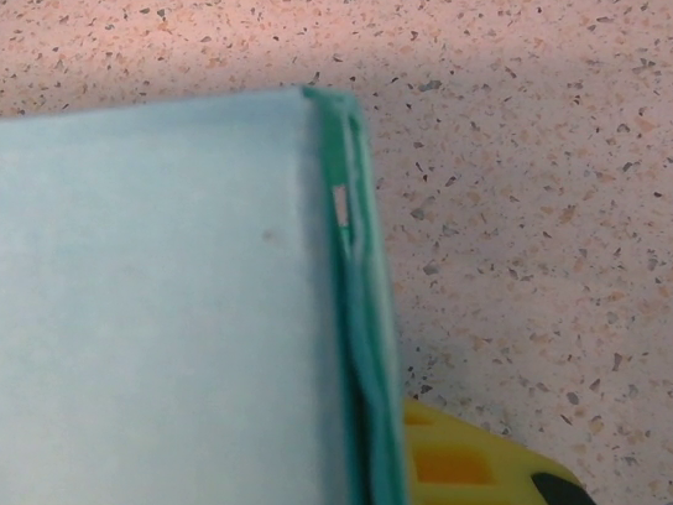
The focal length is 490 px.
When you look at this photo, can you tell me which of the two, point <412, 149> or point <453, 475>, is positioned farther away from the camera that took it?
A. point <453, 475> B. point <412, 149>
B. point <412, 149>
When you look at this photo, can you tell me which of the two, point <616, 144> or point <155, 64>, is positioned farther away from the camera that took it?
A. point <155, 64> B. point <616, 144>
A. point <155, 64>
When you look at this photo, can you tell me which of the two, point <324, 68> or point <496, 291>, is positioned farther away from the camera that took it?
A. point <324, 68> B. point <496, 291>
A. point <324, 68>
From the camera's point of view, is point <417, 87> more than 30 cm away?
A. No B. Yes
A. No
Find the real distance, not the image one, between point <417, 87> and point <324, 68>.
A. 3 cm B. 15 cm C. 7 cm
A. 3 cm
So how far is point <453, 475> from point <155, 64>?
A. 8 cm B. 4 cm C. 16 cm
C. 16 cm
